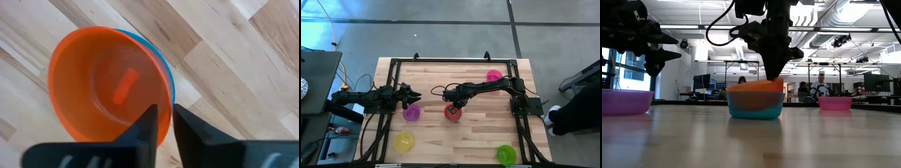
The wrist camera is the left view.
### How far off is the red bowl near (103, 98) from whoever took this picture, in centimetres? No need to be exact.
14 centimetres

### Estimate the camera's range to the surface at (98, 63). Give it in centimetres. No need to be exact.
13 centimetres

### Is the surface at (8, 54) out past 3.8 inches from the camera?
yes

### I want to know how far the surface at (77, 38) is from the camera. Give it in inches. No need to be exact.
4 inches

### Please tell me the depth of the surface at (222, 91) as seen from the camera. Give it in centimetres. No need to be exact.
18 centimetres

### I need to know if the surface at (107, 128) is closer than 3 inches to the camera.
no

